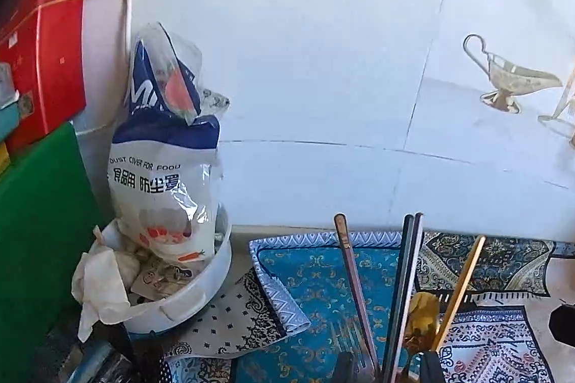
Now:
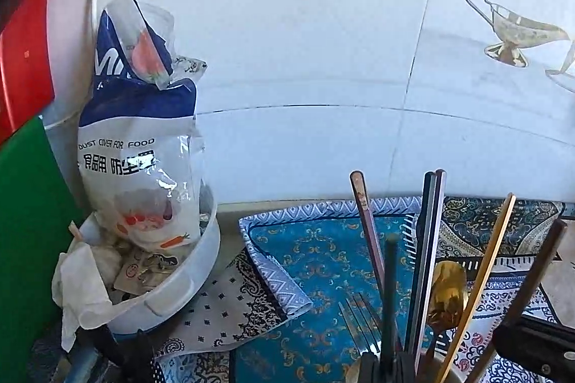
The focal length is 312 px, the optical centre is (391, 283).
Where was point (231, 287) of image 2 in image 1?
[237, 302]
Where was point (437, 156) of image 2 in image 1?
[433, 195]
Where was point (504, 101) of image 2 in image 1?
[497, 146]
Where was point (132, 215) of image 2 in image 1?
[154, 228]
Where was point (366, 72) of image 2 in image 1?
[371, 115]
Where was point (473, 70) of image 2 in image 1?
[469, 116]
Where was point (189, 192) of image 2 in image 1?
[208, 214]
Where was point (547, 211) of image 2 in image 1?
[538, 249]
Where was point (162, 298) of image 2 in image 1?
[176, 305]
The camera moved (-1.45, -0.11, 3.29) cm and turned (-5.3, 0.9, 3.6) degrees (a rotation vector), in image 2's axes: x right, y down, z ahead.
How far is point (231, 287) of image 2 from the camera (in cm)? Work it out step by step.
Same point in image 1: (237, 302)
Lens distortion: too large to triangulate
Estimated depth ≈ 31.9 cm
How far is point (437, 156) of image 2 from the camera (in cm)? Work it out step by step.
Same point in image 1: (433, 195)
Lens distortion: too large to triangulate
Estimated depth ≈ 35.5 cm
